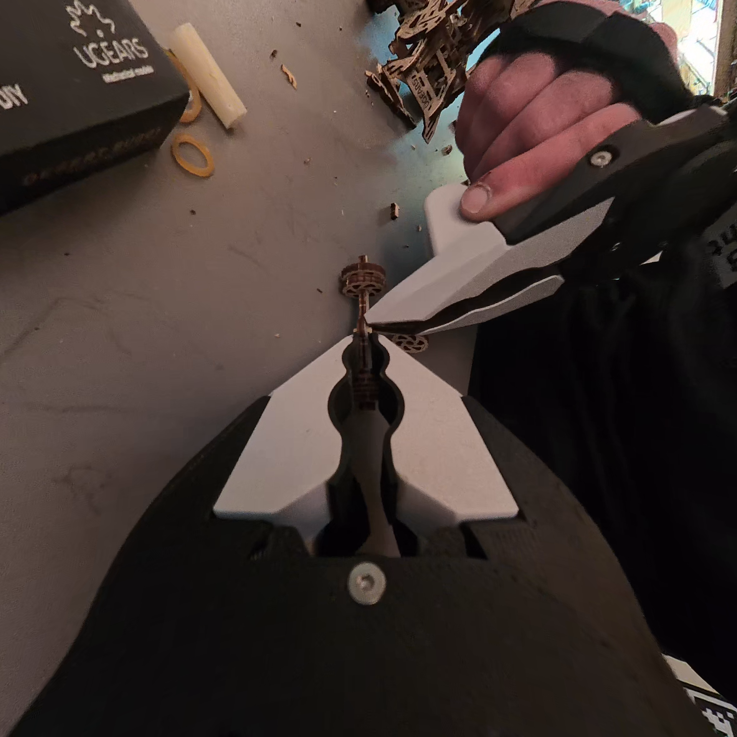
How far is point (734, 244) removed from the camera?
0.13 metres

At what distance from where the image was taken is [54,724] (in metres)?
0.04

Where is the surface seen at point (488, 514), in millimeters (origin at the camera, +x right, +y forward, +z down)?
(24, 63, 30)

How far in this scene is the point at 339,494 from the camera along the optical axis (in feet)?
0.23

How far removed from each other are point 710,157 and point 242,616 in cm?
18.1

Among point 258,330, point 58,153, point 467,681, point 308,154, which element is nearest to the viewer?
point 467,681

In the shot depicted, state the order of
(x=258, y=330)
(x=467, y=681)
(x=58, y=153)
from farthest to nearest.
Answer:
(x=258, y=330), (x=58, y=153), (x=467, y=681)

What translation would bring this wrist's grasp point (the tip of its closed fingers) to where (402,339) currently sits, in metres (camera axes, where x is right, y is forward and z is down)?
(0.019, 0.023, -0.001)

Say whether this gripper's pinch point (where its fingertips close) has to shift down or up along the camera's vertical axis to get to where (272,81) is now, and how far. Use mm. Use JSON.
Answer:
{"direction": "up", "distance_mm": 110}

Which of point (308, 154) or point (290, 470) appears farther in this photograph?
point (308, 154)

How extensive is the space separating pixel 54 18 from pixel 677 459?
12.39 inches

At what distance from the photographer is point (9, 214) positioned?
69 mm

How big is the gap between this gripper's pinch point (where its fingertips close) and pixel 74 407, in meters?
0.11

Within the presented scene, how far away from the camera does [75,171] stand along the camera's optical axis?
0.241ft

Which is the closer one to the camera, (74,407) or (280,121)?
(74,407)

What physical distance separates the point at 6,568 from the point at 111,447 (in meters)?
0.03

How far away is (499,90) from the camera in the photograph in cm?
13.7

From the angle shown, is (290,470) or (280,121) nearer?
(290,470)

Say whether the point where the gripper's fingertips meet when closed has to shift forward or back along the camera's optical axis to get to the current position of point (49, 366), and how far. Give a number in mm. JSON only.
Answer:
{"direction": "back", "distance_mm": 80}

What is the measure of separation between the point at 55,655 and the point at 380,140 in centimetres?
26.2

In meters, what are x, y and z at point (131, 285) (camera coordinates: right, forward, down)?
(-0.066, 0.086, -0.023)

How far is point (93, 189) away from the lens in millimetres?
82

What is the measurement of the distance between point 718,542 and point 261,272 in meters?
0.28

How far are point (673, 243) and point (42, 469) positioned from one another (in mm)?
255

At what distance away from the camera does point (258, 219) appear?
0.398ft

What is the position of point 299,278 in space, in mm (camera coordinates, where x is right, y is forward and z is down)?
(-30, 134, -39)

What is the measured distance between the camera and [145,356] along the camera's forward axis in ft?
0.28
